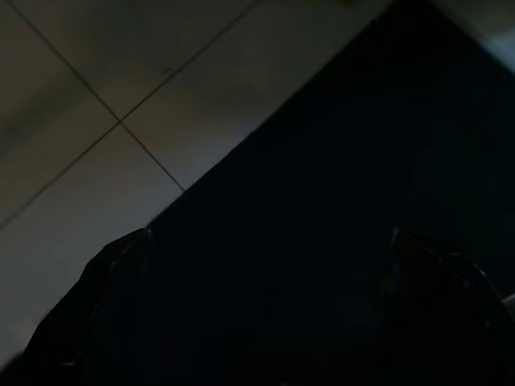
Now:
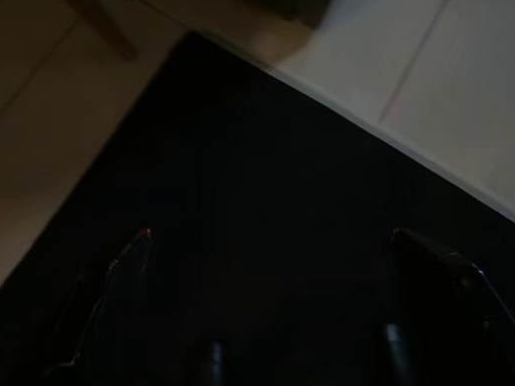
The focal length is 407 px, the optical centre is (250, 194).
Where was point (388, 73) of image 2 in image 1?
out of view
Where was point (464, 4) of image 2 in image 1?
out of view
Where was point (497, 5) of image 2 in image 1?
out of view
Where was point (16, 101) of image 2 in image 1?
[241, 21]
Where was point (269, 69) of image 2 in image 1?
[484, 39]
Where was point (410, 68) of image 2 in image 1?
out of view
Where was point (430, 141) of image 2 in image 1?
out of view
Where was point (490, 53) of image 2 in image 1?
out of view
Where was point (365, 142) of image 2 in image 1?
out of view
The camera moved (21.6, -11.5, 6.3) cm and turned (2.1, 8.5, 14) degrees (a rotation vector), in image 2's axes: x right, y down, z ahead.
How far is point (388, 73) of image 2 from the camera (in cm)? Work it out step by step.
Match in image 1: out of view, so can't triangulate
Depth ~ 81.2 cm
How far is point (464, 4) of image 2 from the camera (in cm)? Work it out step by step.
Match in image 1: out of view, so can't triangulate
Depth ~ 87.7 cm
